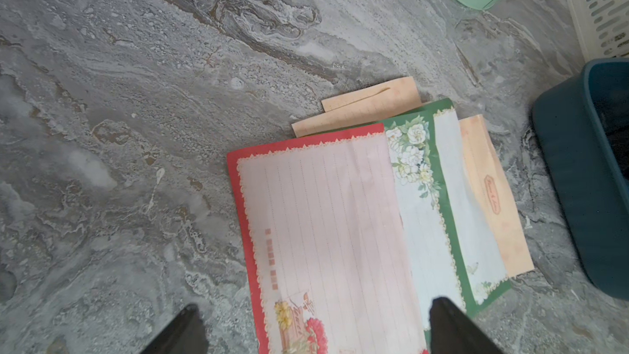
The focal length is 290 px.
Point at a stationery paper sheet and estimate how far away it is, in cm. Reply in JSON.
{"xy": [340, 337], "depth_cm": 21.1}
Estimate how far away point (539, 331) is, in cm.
27.1
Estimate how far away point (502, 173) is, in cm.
26.5
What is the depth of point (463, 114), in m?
0.310
